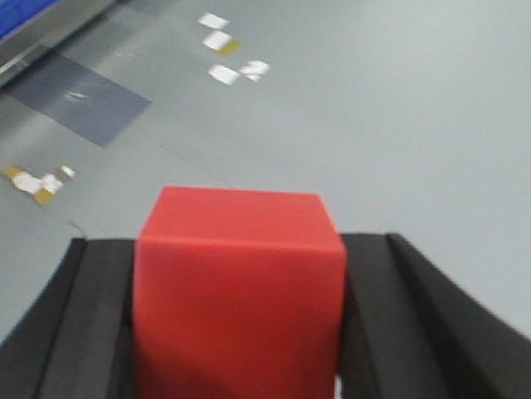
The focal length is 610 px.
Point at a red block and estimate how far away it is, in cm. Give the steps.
Location: (239, 269)
Endpoints: (134, 307), (341, 307)
Size in pixels = 341 - 134 = 207 px
Real size ≈ 3.5 cm
Distance = focal length * real size / size in pixels = 610 * 3.5 / 207 = 10.3 cm
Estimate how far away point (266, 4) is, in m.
1.756
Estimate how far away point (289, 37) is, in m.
1.648
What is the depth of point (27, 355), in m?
0.085
